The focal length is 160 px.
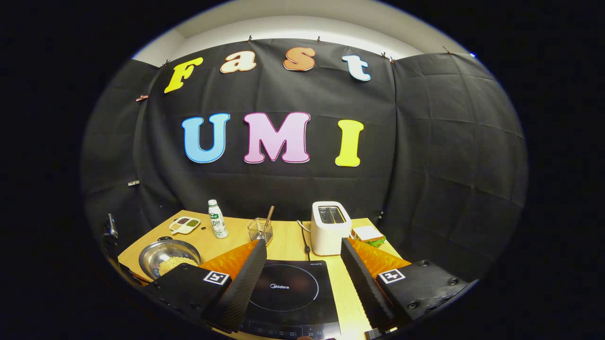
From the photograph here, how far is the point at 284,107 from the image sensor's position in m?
0.78

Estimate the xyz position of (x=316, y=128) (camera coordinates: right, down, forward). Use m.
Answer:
(0.076, -0.289, 0.819)

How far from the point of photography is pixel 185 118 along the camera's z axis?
68.3cm

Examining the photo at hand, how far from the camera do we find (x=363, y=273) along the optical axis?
0.07 m

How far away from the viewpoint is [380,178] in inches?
36.06

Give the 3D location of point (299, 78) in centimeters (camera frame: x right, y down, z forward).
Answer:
(-2.2, -66.3, 75.2)

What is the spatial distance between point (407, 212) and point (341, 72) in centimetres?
113.6

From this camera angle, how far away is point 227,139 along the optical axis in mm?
777

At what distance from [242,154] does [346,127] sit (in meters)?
0.63

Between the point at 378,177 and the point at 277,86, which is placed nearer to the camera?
the point at 277,86

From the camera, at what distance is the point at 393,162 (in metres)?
0.91

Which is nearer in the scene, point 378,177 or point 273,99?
point 273,99

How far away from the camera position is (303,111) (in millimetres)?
793

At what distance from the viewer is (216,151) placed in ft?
2.56

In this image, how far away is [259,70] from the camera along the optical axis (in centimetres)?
71.6

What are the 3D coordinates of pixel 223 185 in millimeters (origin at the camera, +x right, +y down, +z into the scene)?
(-480, 78, 823)

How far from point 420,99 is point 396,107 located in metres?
0.22

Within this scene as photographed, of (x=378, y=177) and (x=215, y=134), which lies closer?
(x=215, y=134)

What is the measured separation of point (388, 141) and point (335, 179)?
1.554 ft

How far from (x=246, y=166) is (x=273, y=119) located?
341mm

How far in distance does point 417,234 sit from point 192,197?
1.45 meters
